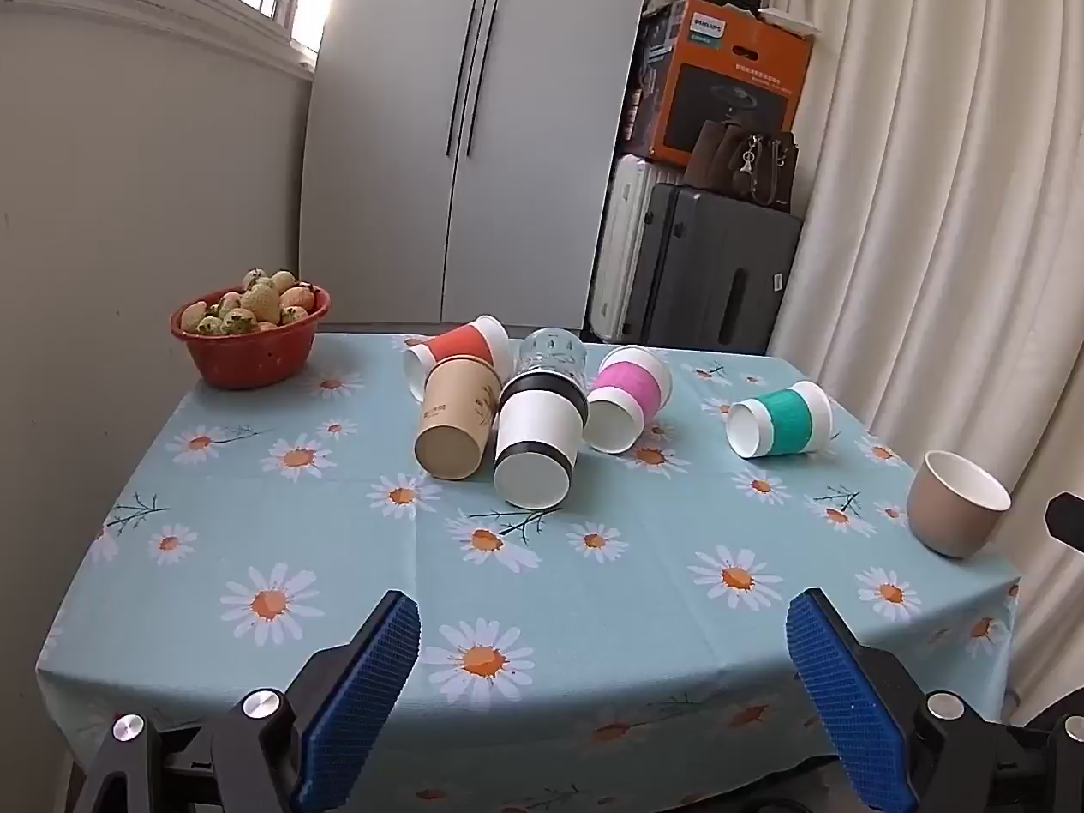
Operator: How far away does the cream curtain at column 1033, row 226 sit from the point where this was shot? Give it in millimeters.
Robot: roughly 678 millimeters
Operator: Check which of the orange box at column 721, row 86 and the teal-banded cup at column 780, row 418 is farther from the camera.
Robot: the orange box
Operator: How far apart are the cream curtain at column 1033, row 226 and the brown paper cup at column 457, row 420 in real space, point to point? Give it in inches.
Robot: roughly 40.8 inches
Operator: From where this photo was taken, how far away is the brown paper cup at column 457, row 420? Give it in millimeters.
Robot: roughly 367 millimeters
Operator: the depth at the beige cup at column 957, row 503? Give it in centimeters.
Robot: roughly 37.7 centimeters
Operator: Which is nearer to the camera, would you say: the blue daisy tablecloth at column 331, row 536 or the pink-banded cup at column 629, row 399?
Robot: the blue daisy tablecloth
